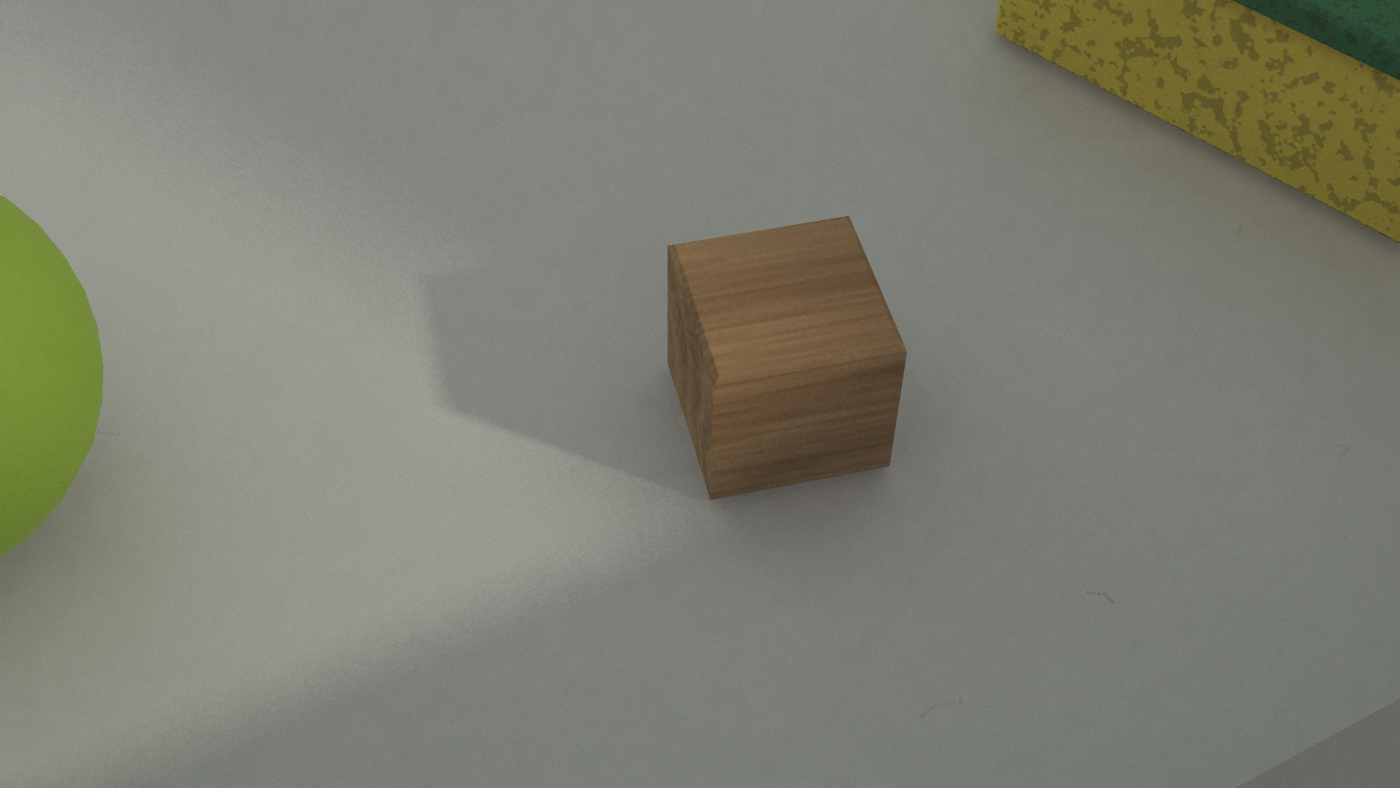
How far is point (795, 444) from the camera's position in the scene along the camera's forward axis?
0.26m

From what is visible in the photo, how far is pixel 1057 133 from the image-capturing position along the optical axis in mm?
322

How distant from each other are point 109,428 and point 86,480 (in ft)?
0.03

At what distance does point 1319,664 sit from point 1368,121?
0.09 m

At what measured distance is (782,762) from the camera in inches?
9.47

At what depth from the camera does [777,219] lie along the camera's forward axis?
1.007ft

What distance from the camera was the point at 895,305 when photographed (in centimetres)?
29.4

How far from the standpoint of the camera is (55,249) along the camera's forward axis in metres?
0.25

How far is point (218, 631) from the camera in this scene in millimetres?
252

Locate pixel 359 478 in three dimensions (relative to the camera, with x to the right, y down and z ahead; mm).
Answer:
(-51, 13, 270)

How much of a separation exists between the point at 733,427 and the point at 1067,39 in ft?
0.38

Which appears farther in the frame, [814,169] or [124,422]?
[814,169]

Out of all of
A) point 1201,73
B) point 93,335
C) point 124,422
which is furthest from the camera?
point 1201,73

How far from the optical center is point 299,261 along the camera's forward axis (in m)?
0.30

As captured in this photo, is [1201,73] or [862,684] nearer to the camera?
[862,684]

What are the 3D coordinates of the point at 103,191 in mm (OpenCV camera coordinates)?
(-101, -34, 309)

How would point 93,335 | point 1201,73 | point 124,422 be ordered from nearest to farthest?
point 93,335, point 124,422, point 1201,73

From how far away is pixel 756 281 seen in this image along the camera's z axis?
0.26m

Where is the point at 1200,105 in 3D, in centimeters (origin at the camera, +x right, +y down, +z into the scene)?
(8.6, -5.0, 31.4)

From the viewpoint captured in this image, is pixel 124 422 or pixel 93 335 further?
pixel 124 422

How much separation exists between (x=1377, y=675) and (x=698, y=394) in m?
0.10

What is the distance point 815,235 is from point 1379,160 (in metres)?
0.10
